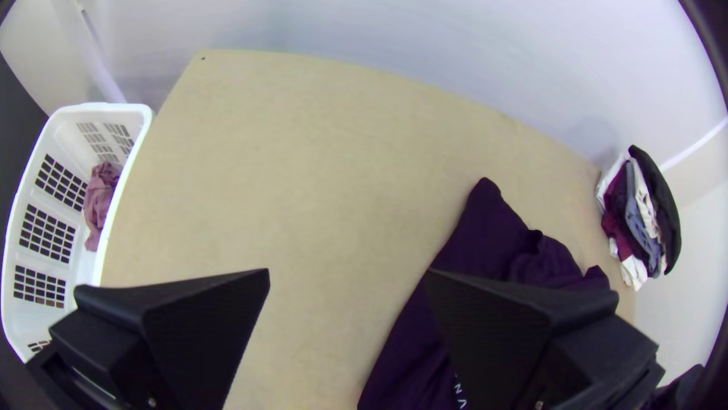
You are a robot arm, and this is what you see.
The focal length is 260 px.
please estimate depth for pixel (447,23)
It's about 34.0 centimeters away.
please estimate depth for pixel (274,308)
It's about 25.9 centimeters away.
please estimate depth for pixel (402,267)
It's about 29.5 centimeters away.
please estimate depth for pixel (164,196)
It's about 27.5 centimeters away.
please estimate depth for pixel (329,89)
It's about 36.2 centimeters away.
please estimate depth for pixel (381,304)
It's about 27.8 centimeters away.
